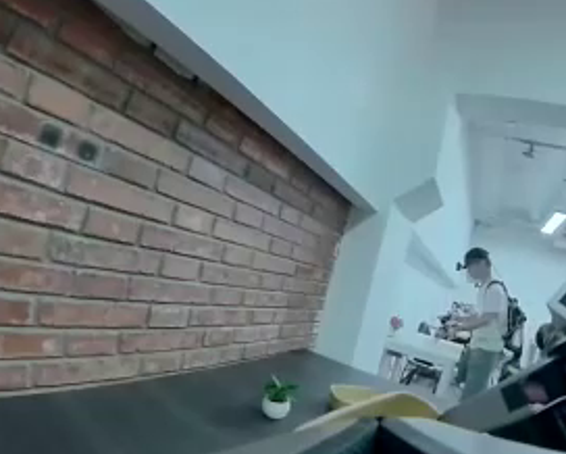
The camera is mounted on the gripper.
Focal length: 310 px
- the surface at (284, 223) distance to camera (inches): 41.4
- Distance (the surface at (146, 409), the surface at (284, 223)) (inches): 26.3
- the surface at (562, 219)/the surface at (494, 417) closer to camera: surface at (494, 417)
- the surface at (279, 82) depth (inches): 28.1
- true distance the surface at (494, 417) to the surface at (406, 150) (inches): 51.8
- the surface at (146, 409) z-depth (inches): 22.0
